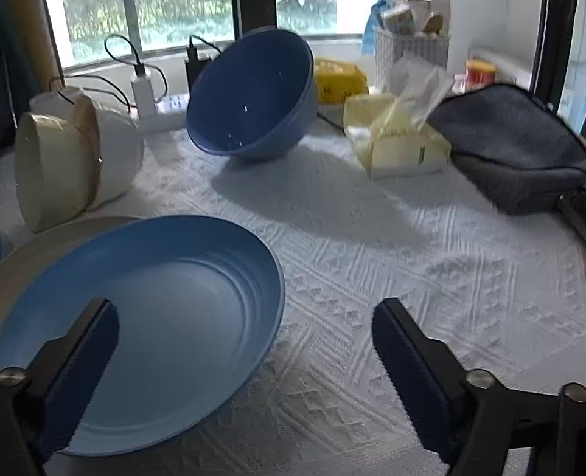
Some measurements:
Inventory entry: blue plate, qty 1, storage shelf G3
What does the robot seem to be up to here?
Handling dishes on a table
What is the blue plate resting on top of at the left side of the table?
The blue plate is resting partly on a beige plate.
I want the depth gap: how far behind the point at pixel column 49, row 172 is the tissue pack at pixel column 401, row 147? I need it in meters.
About 0.100 metres further away.
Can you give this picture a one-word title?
Tableware
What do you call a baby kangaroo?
A joey
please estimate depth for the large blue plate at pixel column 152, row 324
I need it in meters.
Depth: 0.227 metres.
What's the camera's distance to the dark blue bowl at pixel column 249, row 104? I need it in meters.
I'd estimate 0.448 metres.
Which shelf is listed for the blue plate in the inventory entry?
The blue plate is listed on shelf G3.
